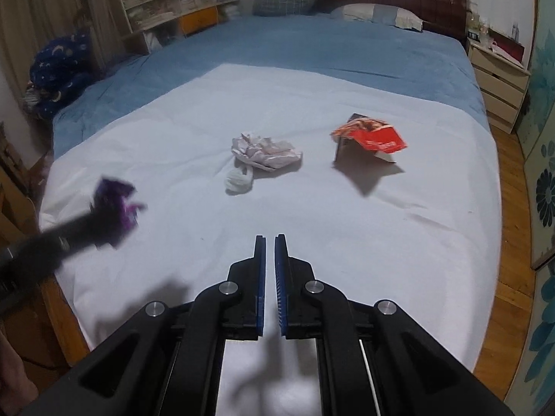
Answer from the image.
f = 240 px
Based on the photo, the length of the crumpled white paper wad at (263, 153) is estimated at 10 cm.
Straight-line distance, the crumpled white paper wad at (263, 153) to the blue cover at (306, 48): 67 cm.
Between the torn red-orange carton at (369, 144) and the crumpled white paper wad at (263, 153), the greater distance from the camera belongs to the crumpled white paper wad.
